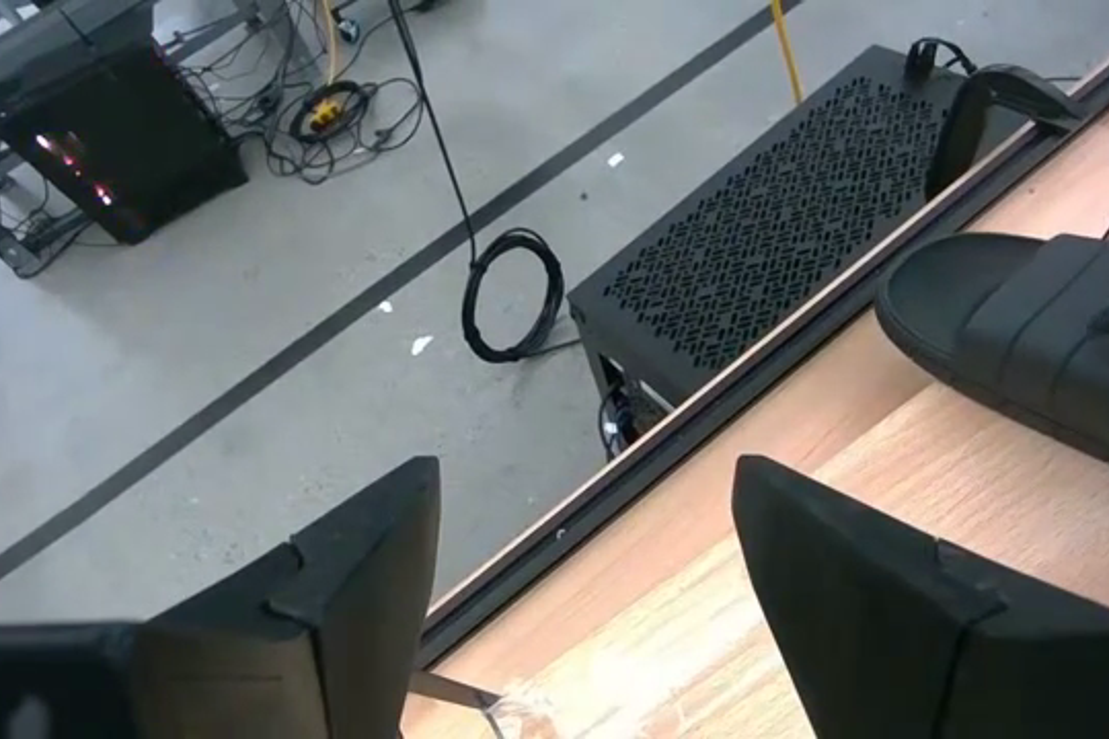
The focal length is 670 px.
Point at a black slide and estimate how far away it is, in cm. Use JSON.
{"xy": [1042, 321], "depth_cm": 30.4}
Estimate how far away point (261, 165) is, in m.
2.15
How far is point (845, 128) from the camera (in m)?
0.85
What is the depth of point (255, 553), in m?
1.42
